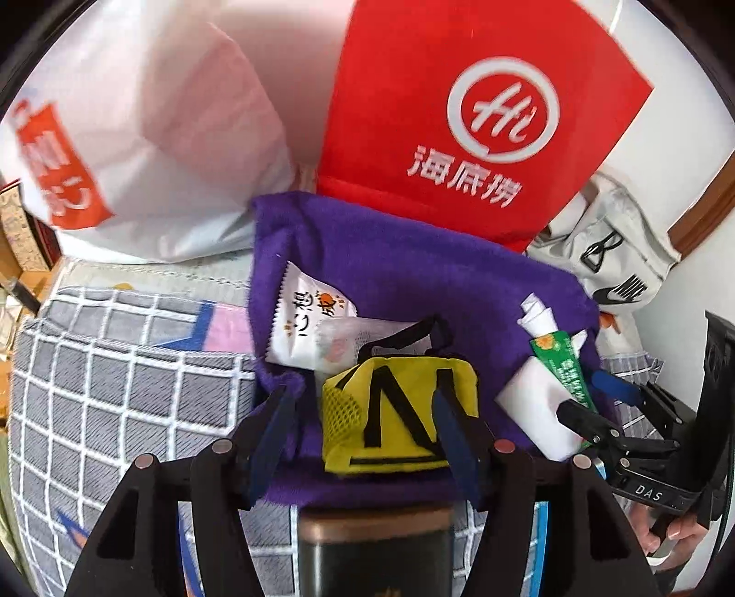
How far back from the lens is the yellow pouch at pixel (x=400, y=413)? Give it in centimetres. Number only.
17.0

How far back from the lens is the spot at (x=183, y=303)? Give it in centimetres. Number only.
18.1

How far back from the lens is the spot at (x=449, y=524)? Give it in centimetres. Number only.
11.0

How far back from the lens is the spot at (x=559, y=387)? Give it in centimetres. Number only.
17.5

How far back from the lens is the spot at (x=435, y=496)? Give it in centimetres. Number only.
13.6

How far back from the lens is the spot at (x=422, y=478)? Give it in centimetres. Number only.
15.7

